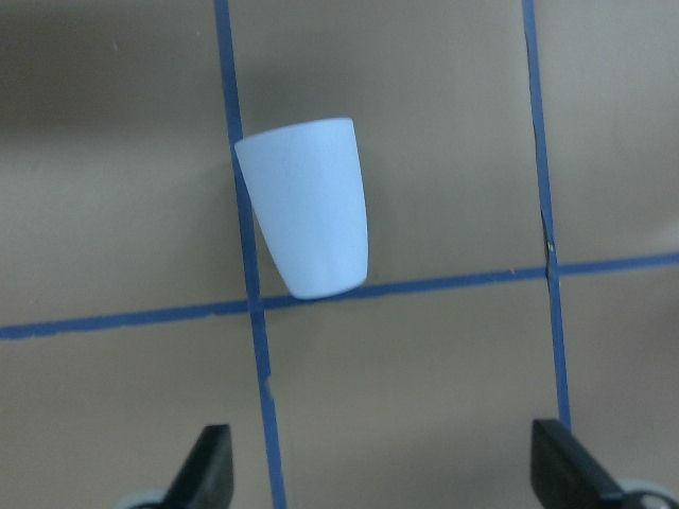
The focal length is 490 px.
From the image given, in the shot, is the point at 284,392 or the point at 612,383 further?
the point at 612,383

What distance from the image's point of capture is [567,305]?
1.321 ft

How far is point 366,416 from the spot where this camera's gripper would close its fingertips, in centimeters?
22.2

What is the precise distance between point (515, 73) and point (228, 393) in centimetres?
32.9

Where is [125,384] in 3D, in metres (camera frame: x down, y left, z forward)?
(0.089, 0.149, 0.340)

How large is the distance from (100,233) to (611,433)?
43.2 cm

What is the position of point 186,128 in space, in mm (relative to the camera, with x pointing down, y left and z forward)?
(-89, 108, 344)

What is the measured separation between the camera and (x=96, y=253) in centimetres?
33.4

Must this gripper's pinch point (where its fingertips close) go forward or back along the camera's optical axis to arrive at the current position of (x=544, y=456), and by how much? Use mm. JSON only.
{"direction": "back", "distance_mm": 25}

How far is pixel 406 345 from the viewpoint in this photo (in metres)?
0.378

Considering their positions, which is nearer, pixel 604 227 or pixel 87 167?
pixel 87 167

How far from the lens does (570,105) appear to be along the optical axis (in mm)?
399

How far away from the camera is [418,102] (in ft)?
1.231

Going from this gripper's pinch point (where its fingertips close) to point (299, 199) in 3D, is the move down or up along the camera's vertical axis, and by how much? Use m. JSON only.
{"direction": "up", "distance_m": 0.091}

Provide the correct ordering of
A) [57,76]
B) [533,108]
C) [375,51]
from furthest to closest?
[533,108] > [375,51] > [57,76]

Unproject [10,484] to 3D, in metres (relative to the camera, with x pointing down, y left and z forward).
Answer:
(0.153, 0.222, 0.328)

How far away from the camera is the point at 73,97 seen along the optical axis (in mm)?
329

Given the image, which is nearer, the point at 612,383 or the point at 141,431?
the point at 141,431

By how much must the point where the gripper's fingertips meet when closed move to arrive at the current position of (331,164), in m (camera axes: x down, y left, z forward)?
(-0.112, 0.018, 0.131)

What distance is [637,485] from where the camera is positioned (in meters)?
0.419

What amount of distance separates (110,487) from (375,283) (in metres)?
0.234

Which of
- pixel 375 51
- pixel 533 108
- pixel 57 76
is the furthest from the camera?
pixel 533 108

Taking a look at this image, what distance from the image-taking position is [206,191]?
347mm

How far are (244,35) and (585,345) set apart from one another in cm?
36.0

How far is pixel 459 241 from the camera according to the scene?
0.384 m

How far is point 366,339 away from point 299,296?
79mm

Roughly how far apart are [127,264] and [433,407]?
24.9 cm
